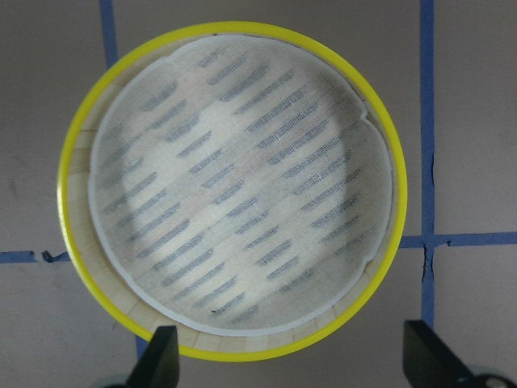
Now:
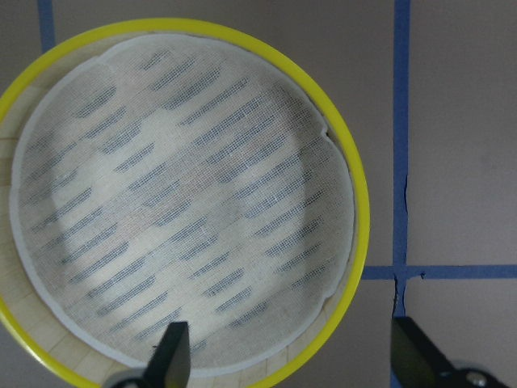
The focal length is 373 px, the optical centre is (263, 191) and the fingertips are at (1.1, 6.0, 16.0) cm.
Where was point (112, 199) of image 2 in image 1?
[175, 181]
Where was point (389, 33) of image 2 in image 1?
[416, 27]
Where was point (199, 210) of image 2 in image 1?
[252, 189]
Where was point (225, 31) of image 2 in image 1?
[278, 30]
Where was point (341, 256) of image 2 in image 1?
[380, 224]
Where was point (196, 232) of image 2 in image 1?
[250, 208]
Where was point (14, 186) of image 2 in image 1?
[92, 172]
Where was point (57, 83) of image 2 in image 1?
[131, 81]
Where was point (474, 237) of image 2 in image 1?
[495, 207]
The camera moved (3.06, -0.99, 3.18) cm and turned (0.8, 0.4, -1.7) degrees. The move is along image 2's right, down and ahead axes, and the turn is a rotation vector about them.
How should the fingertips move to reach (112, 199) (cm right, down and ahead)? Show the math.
In image 1: (175, 181)
Lens distortion: small
Corrected for the turn = (175, 181) rotated by (-0.8, -0.4, 1.7) degrees = (173, 184)
Shift in x = 173 - 112 = 61 px
Pixels from centre = 173 - 263 = -90 px
Depth = (focal length * move right - pixels from centre * move ahead) / shift = (373 * 3.06 - (-90) * 3.18) / 61 = (1141.38 - (-286.2)) / 61 = 1427.58 / 61 = 23.4 cm
Right of the camera = (x - centre x) * depth / focal length = (112 - 263) * 23.4 / 373 = -9.5 cm
Down from the camera = (y - centre y) * depth / focal length = (199 - 191) * 23.4 / 373 = 0.5 cm
From the fingertips = (right, down, depth) - fingertips = (-9.5, 0.5, 23.4) - (1.1, 6.0, 16.0) = (-10.6, -5.5, 7.4) cm
Between the fingers? no
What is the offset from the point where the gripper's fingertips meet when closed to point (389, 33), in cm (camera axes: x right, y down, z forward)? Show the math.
In image 1: (416, 27)
Lens distortion: small
Corrected for the turn = (416, 27) rotated by (-0.8, -0.4, 1.7) degrees = (417, 38)
Shift in x = 417 - 389 = 28 px
Pixels from centre = 417 - 263 = 154 px
Depth = (focal length * move right - pixels from centre * move ahead) / shift = (373 * 3.06 - 154 * 3.18) / 28 = (1141.38 - 489.72) / 28 = 651.66 / 28 = 23.3 cm
Right of the camera = (x - centre x) * depth / focal length = (389 - 263) * 23.3 / 373 = 7.9 cm
Down from the camera = (y - centre y) * depth / focal length = (33 - 191) * 23.3 / 373 = -9.9 cm
From the fingertips = (right, down, depth) - fingertips = (7.9, -9.9, 23.3) - (1.1, 6.0, 16.0) = (6.8, -15.9, 7.3) cm
Between the fingers? no
